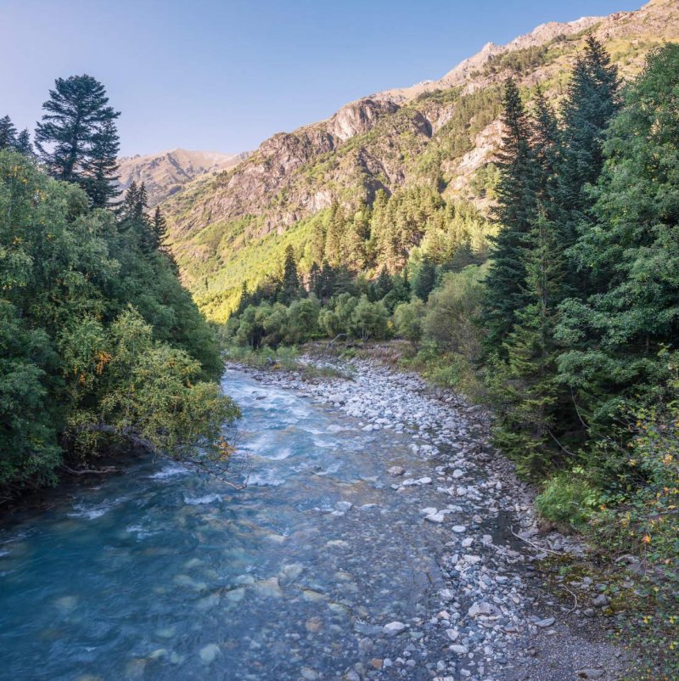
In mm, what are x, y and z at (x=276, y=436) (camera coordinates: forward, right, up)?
(21906, -3476, -5296)

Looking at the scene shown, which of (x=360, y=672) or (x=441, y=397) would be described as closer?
(x=360, y=672)

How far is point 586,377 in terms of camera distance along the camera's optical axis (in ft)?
39.4

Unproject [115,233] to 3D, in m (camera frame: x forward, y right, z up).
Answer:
(20.12, -11.29, 5.38)

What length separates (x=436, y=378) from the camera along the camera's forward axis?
31.1 metres

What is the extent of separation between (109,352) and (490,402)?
1620 cm

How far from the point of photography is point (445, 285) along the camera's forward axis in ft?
128

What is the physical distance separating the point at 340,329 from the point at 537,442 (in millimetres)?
52745

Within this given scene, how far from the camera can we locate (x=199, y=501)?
46.5 ft

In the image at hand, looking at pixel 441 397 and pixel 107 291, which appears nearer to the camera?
pixel 107 291

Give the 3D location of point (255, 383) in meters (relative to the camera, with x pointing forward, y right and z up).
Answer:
(41.69, -8.83, -4.48)

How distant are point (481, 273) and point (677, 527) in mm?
29531

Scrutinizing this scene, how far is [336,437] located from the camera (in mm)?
21438

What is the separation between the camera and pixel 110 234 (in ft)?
65.4

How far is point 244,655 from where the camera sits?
7.45m

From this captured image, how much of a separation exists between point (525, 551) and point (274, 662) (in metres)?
6.61

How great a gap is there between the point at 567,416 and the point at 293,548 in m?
10.1

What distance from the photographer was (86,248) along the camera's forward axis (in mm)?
14742

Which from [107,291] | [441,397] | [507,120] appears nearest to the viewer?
[107,291]

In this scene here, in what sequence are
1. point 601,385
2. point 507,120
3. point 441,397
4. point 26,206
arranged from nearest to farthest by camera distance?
point 601,385, point 26,206, point 507,120, point 441,397

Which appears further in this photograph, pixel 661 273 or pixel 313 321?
pixel 313 321

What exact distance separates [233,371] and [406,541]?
4382 centimetres

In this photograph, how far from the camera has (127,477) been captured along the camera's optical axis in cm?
1599
